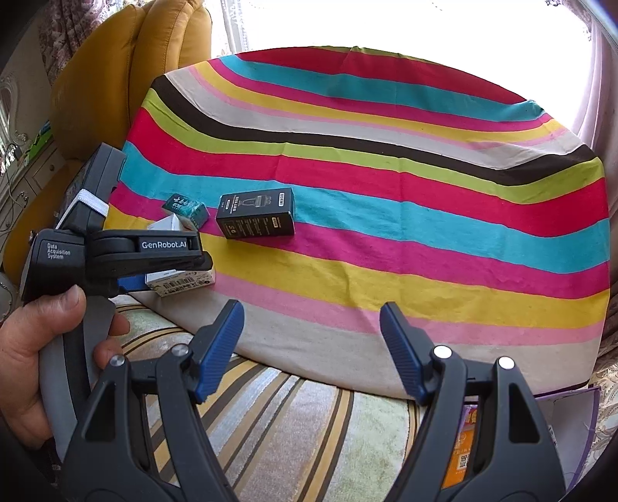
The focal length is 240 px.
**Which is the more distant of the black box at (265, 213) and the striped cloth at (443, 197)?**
The striped cloth.

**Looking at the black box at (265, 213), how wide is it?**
0.050 m.

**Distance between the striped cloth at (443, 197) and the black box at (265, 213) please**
0.241 m.

